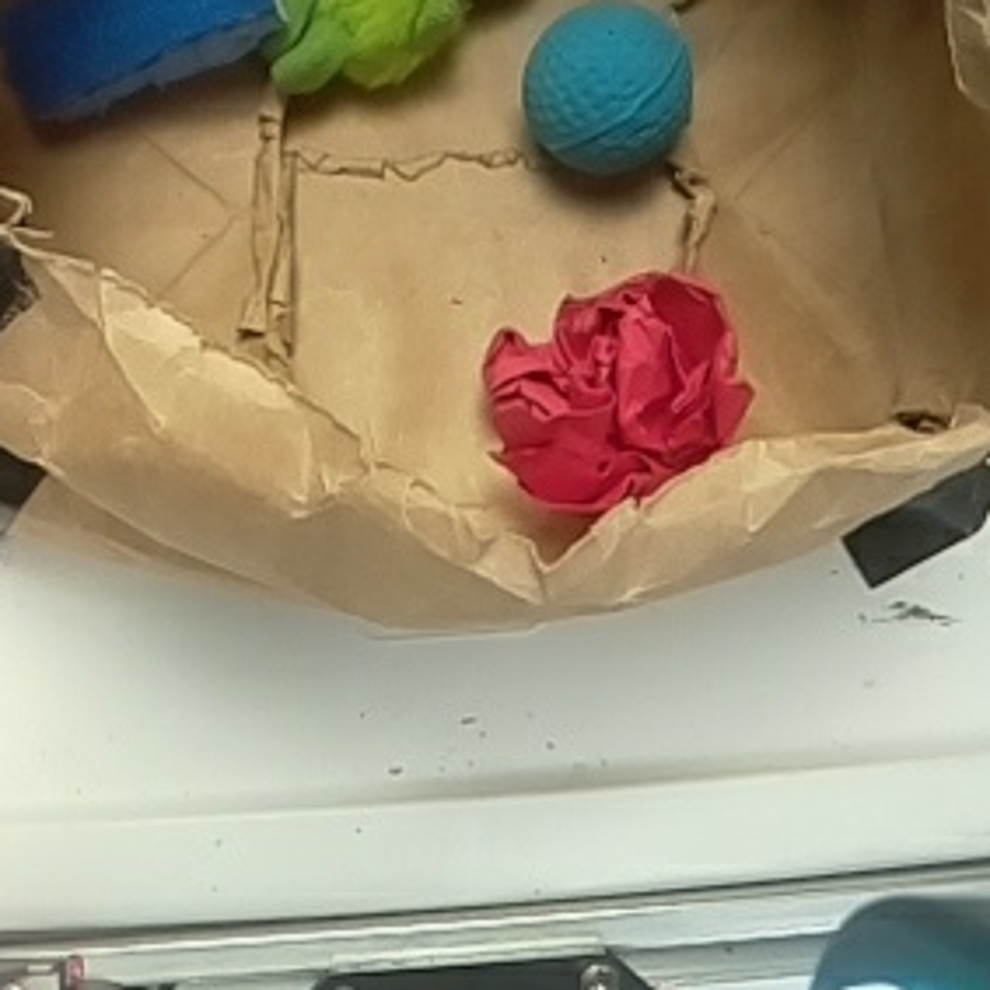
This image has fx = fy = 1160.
the blue ball at 613,68 span across - 4.0 centimeters.
